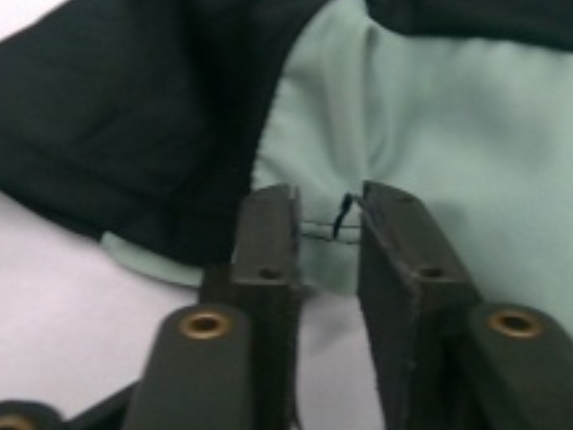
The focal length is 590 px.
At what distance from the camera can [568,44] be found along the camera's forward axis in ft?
0.416

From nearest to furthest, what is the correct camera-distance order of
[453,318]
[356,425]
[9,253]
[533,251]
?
1. [453,318]
2. [533,251]
3. [356,425]
4. [9,253]

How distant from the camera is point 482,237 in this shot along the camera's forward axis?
0.332 feet

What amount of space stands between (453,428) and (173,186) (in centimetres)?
8.2

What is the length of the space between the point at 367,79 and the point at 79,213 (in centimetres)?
7.2

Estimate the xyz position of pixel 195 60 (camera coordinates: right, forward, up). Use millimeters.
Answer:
(-25, 155, 42)

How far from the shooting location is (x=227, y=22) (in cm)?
14.6

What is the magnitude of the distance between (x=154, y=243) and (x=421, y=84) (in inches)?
2.76

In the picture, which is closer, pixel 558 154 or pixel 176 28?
pixel 558 154

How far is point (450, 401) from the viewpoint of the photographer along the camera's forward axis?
75mm

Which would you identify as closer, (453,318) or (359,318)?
(453,318)

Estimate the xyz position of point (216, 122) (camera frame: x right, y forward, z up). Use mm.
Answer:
(-17, 142, 23)

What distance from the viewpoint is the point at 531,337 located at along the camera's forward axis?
67 millimetres

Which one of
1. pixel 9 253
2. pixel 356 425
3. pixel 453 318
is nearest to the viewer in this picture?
pixel 453 318

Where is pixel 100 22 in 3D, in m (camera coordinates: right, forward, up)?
(-0.055, 0.168, 0.057)

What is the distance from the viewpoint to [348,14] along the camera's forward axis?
123 millimetres

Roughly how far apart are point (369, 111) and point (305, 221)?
3.1 centimetres

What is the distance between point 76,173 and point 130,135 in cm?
1.6

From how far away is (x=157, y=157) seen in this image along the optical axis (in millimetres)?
138

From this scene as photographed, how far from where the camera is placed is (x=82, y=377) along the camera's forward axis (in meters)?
0.127

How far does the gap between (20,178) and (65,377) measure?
4.9 centimetres

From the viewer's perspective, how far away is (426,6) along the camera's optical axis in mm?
148

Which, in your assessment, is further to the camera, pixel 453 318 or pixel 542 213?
pixel 542 213
